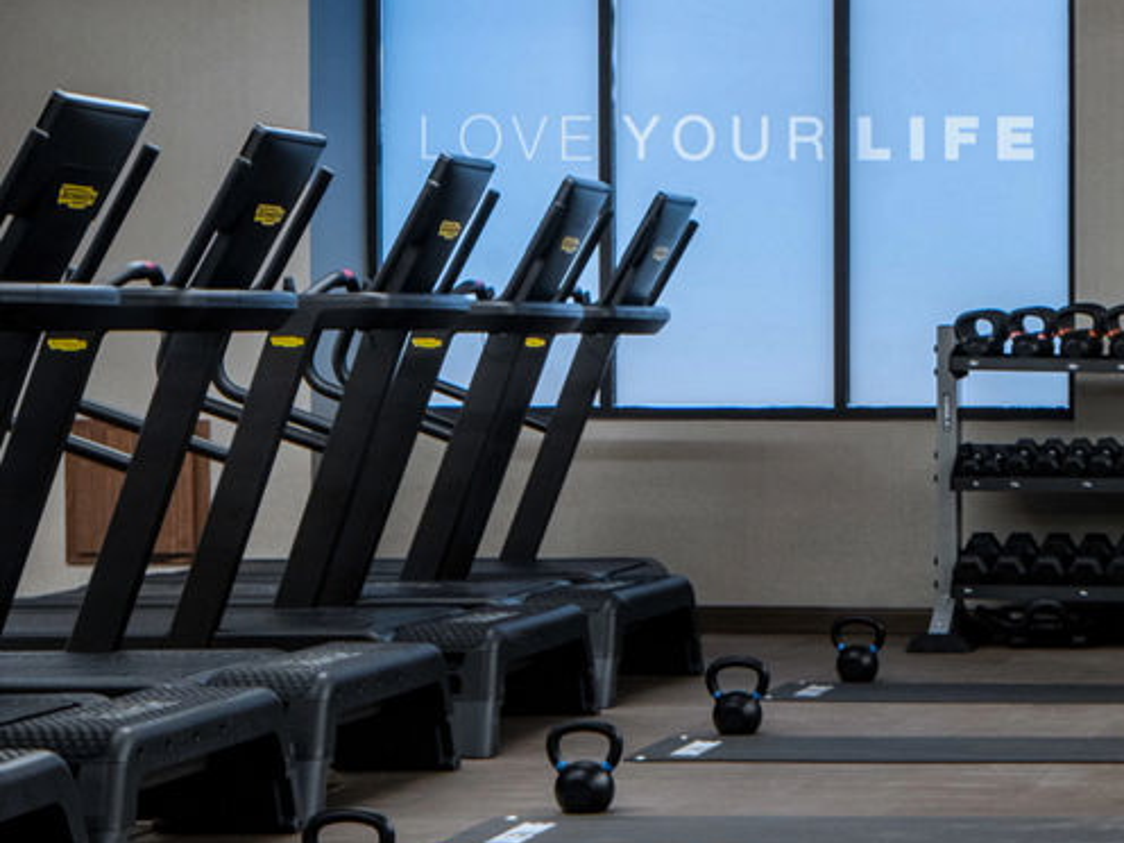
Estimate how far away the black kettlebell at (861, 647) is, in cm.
975.8
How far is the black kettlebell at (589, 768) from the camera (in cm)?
680.1
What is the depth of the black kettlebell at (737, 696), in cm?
825.8
